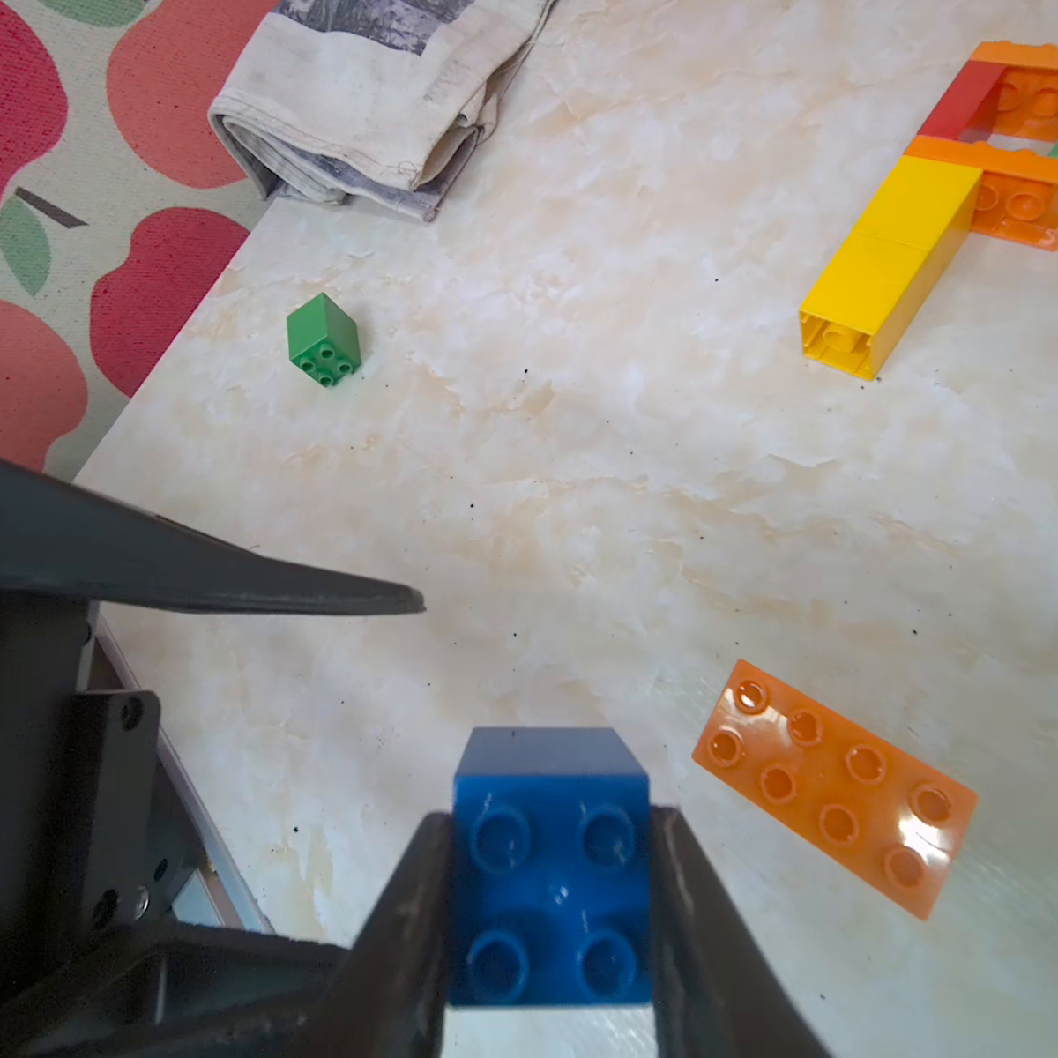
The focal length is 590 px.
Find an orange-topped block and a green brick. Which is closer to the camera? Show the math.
Orange-topped block: pixel (866, 802), depth ≈ 15.4 cm
Green brick: pixel (324, 350), depth ≈ 37.9 cm
Compare the depths: 15.4 < 37.9
Answer: orange-topped block
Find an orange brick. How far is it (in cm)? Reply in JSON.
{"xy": [1030, 196], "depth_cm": 22.8}
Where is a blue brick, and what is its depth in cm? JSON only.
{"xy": [554, 791], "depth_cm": 9.0}
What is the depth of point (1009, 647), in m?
0.201
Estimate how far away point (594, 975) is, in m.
0.085
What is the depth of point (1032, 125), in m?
0.254
